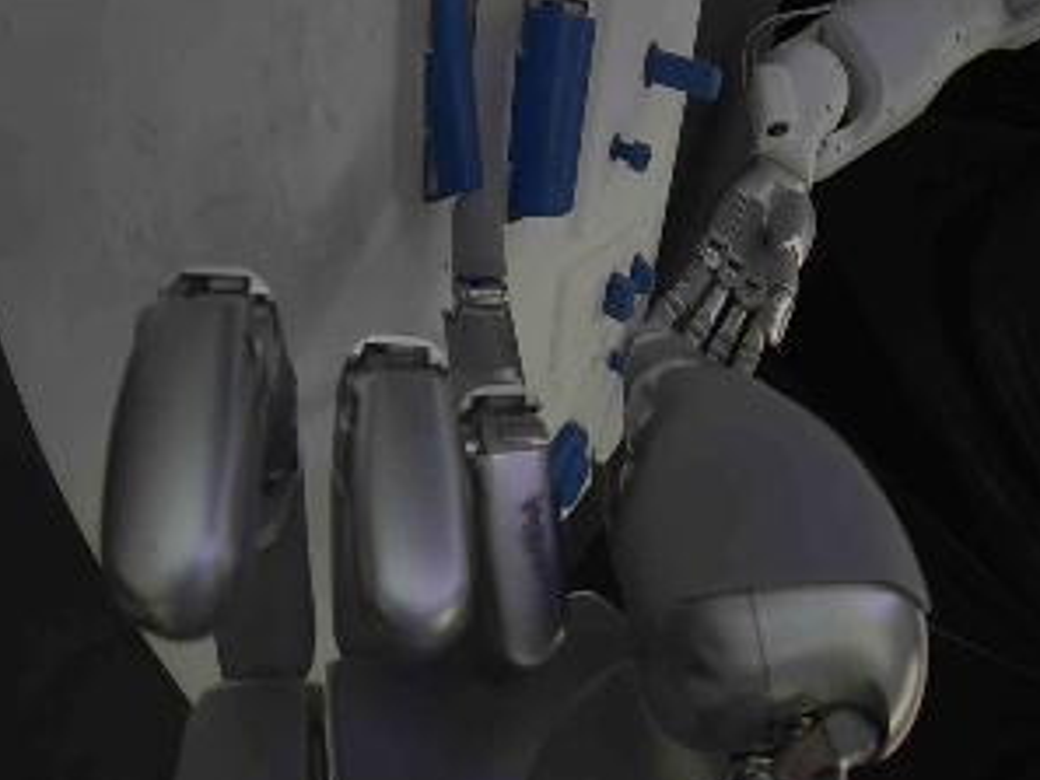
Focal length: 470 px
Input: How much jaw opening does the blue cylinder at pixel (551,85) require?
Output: approx. 25 mm
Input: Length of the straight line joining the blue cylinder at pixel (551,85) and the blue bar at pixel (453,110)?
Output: approx. 39 mm
